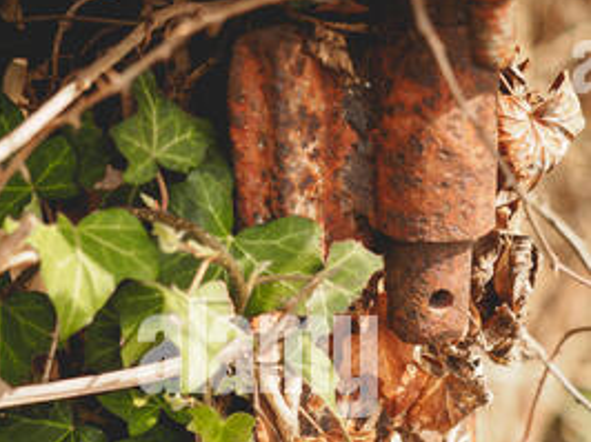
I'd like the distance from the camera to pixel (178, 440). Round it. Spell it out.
Forty-six centimetres.
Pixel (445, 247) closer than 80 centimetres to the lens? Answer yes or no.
Yes.
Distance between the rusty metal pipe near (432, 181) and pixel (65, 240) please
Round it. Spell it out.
Eleven centimetres.
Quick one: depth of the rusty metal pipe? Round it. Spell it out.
Forty-three centimetres.
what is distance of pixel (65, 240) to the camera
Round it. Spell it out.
Forty centimetres.
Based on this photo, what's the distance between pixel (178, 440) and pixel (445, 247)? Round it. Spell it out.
Eleven centimetres.
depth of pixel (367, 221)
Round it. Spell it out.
Forty-six centimetres.
